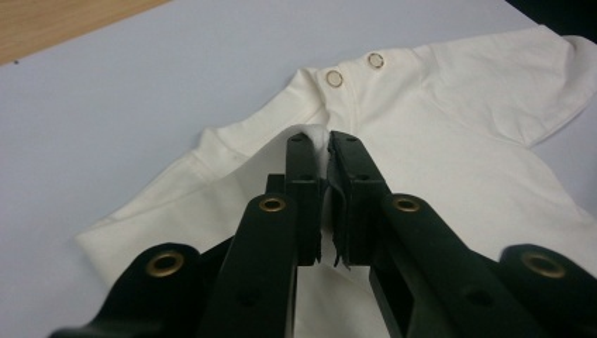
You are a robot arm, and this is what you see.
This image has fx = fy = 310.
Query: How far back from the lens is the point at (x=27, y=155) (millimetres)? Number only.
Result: 164
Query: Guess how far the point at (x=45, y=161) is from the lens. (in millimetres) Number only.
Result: 164
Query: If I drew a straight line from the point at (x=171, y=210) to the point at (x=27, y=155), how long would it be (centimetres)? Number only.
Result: 8.7
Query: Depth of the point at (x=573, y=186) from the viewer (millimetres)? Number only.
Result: 225
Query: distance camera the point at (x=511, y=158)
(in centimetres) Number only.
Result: 21.7
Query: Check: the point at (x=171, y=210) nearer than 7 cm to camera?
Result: no
